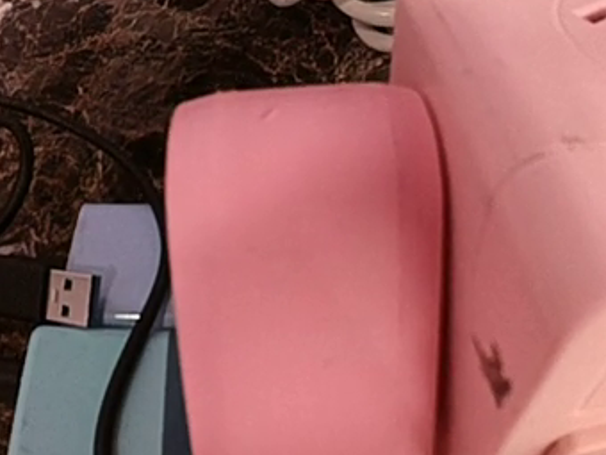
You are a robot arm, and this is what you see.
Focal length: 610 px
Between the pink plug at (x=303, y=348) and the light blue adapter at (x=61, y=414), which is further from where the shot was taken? light blue adapter
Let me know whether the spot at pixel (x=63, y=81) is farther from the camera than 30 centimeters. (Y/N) N
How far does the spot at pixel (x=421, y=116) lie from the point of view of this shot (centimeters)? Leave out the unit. 6.5
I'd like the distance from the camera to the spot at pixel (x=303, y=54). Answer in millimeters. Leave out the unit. 216
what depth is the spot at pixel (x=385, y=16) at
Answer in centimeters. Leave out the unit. 19.6
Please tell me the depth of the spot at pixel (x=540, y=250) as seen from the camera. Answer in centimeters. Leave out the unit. 4.5
